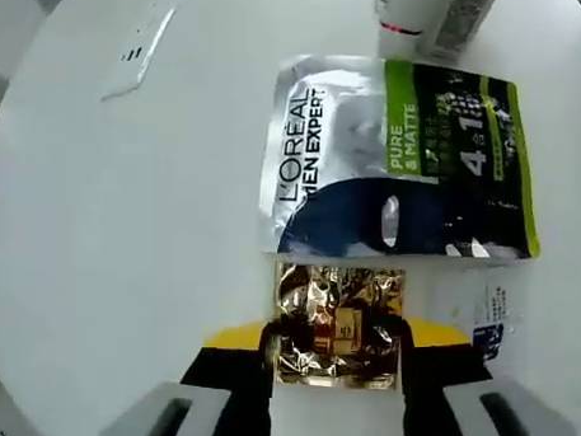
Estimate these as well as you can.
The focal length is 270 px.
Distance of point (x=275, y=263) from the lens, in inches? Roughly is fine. Approximately 5 inches.
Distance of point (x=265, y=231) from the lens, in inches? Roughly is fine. Approximately 5 inches.
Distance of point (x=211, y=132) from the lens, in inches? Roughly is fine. Approximately 6 inches.
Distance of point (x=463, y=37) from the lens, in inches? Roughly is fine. Approximately 4 inches.
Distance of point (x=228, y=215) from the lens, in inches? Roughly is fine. Approximately 5 inches.
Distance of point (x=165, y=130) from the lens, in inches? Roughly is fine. Approximately 6 inches.
